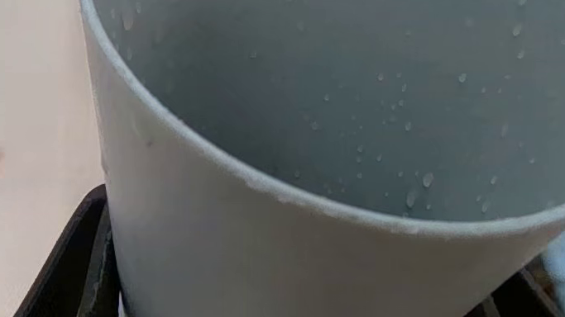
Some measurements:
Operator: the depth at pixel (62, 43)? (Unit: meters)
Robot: 0.22m
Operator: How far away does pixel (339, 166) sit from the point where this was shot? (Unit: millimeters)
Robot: 127mm
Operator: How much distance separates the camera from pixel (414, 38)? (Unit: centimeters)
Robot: 11cm
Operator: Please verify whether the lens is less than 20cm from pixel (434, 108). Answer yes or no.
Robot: yes
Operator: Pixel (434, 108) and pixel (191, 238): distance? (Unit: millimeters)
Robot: 67mm
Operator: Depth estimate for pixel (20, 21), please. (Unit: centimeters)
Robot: 21cm
